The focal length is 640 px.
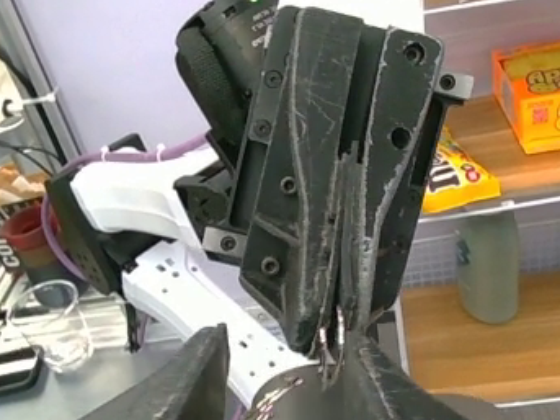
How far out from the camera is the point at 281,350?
0.529 metres

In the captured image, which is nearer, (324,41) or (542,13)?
(324,41)

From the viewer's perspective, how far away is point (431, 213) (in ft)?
1.675

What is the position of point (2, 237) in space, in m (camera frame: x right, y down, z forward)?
(-0.392, 0.040, 0.910)

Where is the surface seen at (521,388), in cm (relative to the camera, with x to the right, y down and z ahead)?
(24.7, 18.2, 63.1)

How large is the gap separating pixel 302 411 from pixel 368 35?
133mm

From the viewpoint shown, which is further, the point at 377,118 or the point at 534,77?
the point at 534,77

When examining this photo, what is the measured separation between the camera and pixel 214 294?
55.2 cm

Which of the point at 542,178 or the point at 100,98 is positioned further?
the point at 100,98

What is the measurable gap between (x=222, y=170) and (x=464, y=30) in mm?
374

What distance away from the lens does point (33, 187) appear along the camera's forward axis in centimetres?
94.5

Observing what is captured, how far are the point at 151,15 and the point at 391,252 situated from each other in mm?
492

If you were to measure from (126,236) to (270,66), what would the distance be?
36.0 centimetres

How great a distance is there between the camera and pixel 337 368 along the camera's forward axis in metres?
0.163

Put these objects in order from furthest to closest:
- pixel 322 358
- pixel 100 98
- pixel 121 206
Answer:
pixel 100 98
pixel 121 206
pixel 322 358

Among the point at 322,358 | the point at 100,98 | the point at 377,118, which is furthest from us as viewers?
the point at 100,98

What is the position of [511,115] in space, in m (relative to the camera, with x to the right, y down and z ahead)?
(0.212, -0.086, 0.588)

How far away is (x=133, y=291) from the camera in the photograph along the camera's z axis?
56.9cm

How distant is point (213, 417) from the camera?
127 millimetres

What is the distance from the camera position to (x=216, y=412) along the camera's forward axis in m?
0.134

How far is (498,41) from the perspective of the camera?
65.2 centimetres

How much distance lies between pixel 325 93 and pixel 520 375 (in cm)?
53.3

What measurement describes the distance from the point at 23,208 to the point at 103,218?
0.475 m
